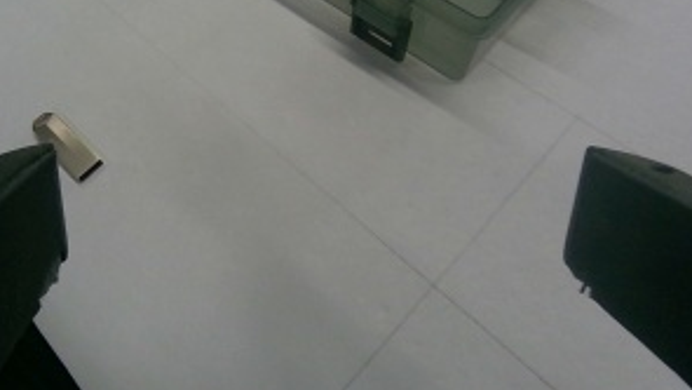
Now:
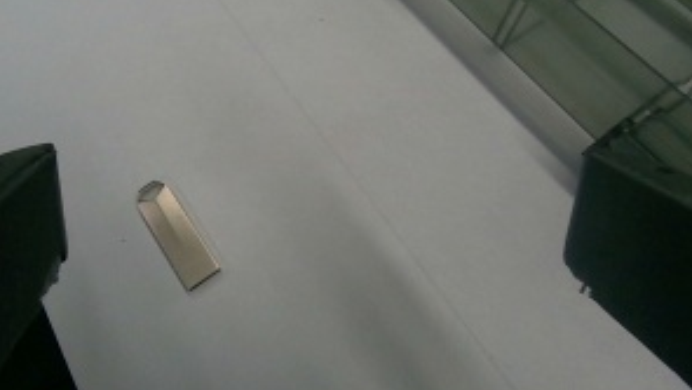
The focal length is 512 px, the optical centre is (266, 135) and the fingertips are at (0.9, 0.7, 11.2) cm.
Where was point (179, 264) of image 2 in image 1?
[68, 163]
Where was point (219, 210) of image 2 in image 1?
[97, 123]
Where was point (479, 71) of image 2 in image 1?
out of view
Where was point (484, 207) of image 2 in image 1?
[292, 83]
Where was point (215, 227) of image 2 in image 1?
[95, 134]
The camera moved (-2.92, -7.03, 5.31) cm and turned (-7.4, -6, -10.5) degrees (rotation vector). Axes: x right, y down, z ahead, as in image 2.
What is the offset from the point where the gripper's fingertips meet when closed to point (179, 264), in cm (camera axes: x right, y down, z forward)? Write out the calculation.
Match in image 1: (68, 163)
Lens distortion: small
Without the rotation = (68, 163) rotated by (7.4, 6, 10.5) degrees = (131, 66)
Disparity in y = 66 − 264 = -198 px
Pixels from centre = 66 − 135 = -69 px
Depth = (focal length × move down − pixels from centre × move ahead) ÷ disparity = (512 × (-7.03) − (-69) × 5.31) ÷ (-198) = (-3599.36 − (-366.39)) ÷ (-198) = -3232.97 ÷ (-198) = 16.3 cm
Right of the camera = (x − centre x) × depth ÷ focal length = (179 − 266) × 16.3 ÷ 512 = -2.8 cm
Down from the camera = (y − centre y) × depth ÷ focal length = (264 − 135) × 16.3 ÷ 512 = 4.1 cm
Offset = (right, down, depth) − fingertips = (-2.8, 4.1, 16.3) − (0.9, 0.7, 11.2) = (-3.7, 3.4, 5.1) cm
Between the fingers? no
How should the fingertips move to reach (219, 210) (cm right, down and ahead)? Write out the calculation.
Match in image 1: (97, 123)
Lens distortion: small
Without the rotation = (97, 123) rotated by (7.4, 6, 10.5) degrees = (163, 32)
Disparity in y = 32 − 210 = -178 px
Pixels from centre = 32 − 135 = -103 px
Depth = (focal length × move down − pixels from centre × move ahead) ÷ disparity = (512 × (-7.03) − (-103) × 5.31) ÷ (-178) = (-3599.36 − (-546.93)) ÷ (-178) = -3052.43 ÷ (-178) = 17.1 cm
Right of the camera = (x − centre x) × depth ÷ focal length = (219 − 266) × 17.1 ÷ 512 = -1.6 cm
Down from the camera = (y − centre y) × depth ÷ focal length = (210 − 135) × 17.1 ÷ 512 = 2.5 cm
Offset = (right, down, depth) − fingertips = (-1.6, 2.5, 17.1) − (0.9, 0.7, 11.2) = (-2.5, 1.8, 5.9) cm
Between the fingers? no
